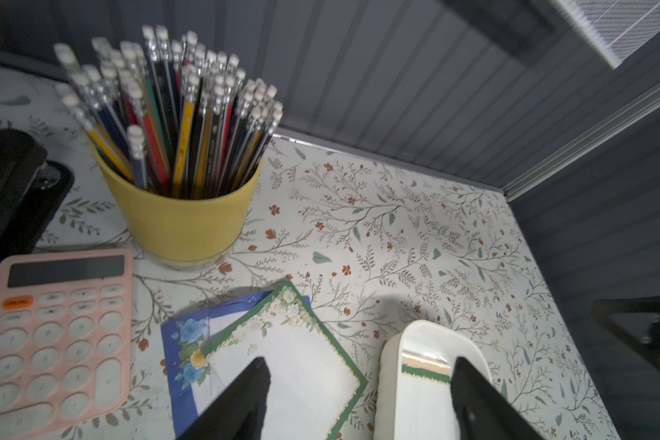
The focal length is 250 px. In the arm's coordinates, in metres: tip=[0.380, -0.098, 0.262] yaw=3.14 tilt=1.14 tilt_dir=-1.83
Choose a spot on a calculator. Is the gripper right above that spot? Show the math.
Calculator: pixel (63, 294)
Where the gripper would land: (249, 398)
Offset right in the picture ≈ -0.178 m
Offset up in the picture ≈ 0.071 m
Picture right, in the arm's axes = (cos(yaw), sin(yaw)) = (cos(3.14), sin(3.14)) = (-1.000, 0.002)
Picture up, in the arm's axes = (-sin(yaw), cos(yaw)) = (-0.002, -1.000)
Move = offset right · picture right + offset up · picture up = -0.178 · (-1.000, 0.002) + 0.071 · (-0.002, -1.000) = (0.178, -0.071) m
New position = tip + move = (0.380, -0.098) + (0.178, -0.071) = (0.558, -0.169) m
Length of the move = √(0.178² + (-0.071)²) = 0.192 m
Lined up (within 0.02 m)? 0.192 ≥ 0.02, so no
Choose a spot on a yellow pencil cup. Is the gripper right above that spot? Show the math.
Yellow pencil cup: pixel (187, 231)
Where the gripper would land: (249, 398)
Offset right in the picture ≈ -0.091 m
Offset up in the picture ≈ 0.103 m
Picture right, in the arm's axes = (cos(yaw), sin(yaw)) = (cos(3.14), sin(3.14)) = (-1.000, 0.002)
Picture up, in the arm's axes = (-sin(yaw), cos(yaw)) = (-0.002, -1.000)
Move = offset right · picture right + offset up · picture up = -0.091 · (-1.000, 0.002) + 0.103 · (-0.002, -1.000) = (0.091, -0.103) m
New position = tip + move = (0.380, -0.098) + (0.091, -0.103) = (0.471, -0.201) m
Length of the move = √(0.091² + (-0.103)²) = 0.137 m
Lined up (within 0.02 m)? 0.137 ≥ 0.02, so no
